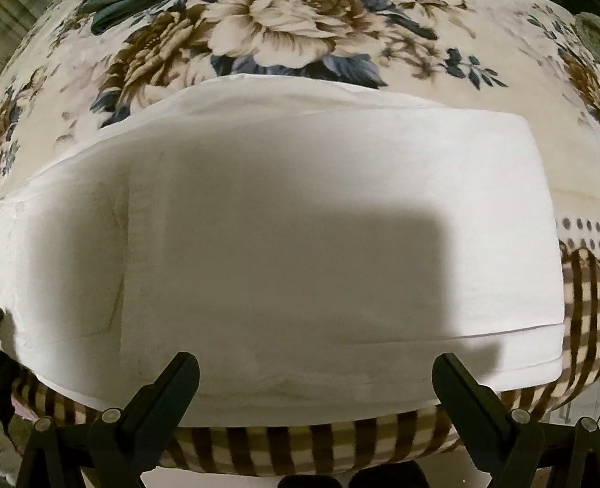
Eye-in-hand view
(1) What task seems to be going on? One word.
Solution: Folding
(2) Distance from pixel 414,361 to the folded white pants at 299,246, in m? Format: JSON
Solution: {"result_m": 0.088}
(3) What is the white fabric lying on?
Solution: A floral bedspread.
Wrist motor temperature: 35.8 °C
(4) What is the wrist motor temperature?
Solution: The wrist motor temperature is 35.8 °C.
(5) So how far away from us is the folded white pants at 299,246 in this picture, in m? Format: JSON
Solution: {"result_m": 0.149}
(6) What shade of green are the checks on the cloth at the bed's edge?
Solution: They're brown, not green.
